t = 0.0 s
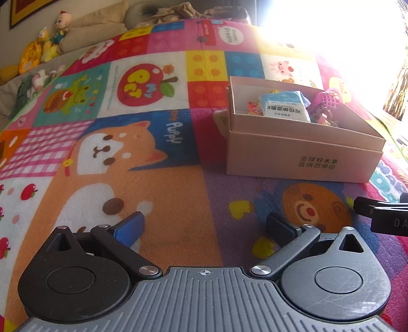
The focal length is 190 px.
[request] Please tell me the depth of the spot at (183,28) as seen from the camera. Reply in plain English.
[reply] From the lens, the spot at (183,28) is about 45 cm away.
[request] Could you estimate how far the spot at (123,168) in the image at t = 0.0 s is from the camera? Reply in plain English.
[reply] The depth of the spot at (123,168) in the image at t = 0.0 s is 22 cm.
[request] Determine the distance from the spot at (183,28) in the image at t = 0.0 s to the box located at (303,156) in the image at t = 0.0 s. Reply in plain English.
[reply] The distance of the spot at (183,28) in the image at t = 0.0 s from the box located at (303,156) in the image at t = 0.0 s is about 51 cm.
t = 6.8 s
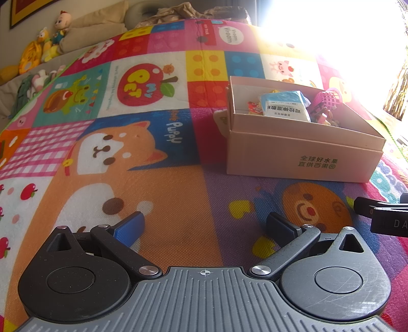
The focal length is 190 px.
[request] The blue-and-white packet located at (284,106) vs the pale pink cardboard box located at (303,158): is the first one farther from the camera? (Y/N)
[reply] Y
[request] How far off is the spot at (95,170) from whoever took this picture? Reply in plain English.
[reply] In this image, the depth of the spot at (95,170) is roughly 21 cm.
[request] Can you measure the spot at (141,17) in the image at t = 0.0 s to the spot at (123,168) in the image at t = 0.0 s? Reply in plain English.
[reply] A string stretched from the spot at (141,17) in the image at t = 0.0 s to the spot at (123,168) in the image at t = 0.0 s would measure 117 cm.
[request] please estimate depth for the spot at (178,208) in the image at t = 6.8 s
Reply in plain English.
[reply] Relative to the camera, the spot at (178,208) in the image at t = 6.8 s sits at a depth of 17 cm.
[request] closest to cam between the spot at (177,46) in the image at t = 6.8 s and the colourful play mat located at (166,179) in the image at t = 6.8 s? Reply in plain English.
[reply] Between the spot at (177,46) in the image at t = 6.8 s and the colourful play mat located at (166,179) in the image at t = 6.8 s, the lens is nearest to the colourful play mat located at (166,179) in the image at t = 6.8 s.
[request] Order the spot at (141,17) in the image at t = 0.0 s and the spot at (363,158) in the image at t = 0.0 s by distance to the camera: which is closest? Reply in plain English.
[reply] Between the spot at (141,17) in the image at t = 0.0 s and the spot at (363,158) in the image at t = 0.0 s, the one closer to the camera is the spot at (363,158) in the image at t = 0.0 s.
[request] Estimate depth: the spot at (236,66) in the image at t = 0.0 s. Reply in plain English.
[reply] Seen from the camera, the spot at (236,66) in the image at t = 0.0 s lies at a depth of 43 cm.
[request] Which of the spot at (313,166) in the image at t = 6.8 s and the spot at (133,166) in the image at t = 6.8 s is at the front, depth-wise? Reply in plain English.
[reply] Between the spot at (313,166) in the image at t = 6.8 s and the spot at (133,166) in the image at t = 6.8 s, the one closer to the camera is the spot at (313,166) in the image at t = 6.8 s.
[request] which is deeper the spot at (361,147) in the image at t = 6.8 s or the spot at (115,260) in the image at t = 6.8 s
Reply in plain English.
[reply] Seen from the camera, of the spot at (361,147) in the image at t = 6.8 s and the spot at (115,260) in the image at t = 6.8 s the further one is the spot at (361,147) in the image at t = 6.8 s.
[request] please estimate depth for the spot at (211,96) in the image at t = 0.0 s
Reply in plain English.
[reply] The distance between the camera and the spot at (211,96) in the image at t = 0.0 s comes out to 41 cm.
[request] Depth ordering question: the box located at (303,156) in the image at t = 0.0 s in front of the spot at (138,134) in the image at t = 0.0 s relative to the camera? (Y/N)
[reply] Y
